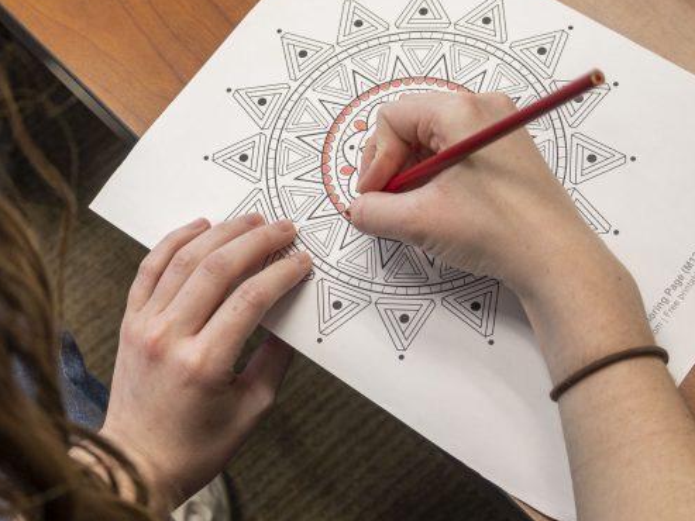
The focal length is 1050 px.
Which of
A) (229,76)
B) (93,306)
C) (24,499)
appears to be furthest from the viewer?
(93,306)

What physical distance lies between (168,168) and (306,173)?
0.09m

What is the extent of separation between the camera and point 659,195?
2.13ft

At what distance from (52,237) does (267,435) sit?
1.24ft

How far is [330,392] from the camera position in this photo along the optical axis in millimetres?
1204

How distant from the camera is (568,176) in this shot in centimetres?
66

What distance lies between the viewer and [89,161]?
1.30 m

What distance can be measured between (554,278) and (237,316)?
7.1 inches

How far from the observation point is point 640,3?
27.1 inches

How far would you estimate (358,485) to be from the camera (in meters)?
1.17

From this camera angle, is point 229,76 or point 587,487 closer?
point 587,487

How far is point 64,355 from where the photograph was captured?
74cm

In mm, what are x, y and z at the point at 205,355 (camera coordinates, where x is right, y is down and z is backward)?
(-84, 56, -614)

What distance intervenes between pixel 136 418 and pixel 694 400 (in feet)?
1.05

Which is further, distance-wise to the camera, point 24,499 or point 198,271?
point 198,271

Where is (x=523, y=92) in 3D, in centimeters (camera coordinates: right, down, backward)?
(11, -10, -67)

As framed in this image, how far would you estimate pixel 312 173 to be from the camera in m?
0.66

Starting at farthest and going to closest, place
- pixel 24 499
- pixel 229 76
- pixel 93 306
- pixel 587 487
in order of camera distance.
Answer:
1. pixel 93 306
2. pixel 229 76
3. pixel 587 487
4. pixel 24 499

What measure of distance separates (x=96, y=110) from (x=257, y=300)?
19cm

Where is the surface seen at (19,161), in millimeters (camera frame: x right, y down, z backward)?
(-425, -129, -1326)

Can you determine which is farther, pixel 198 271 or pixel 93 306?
pixel 93 306

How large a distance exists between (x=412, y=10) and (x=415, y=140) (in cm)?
11

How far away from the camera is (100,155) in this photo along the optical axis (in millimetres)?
1296
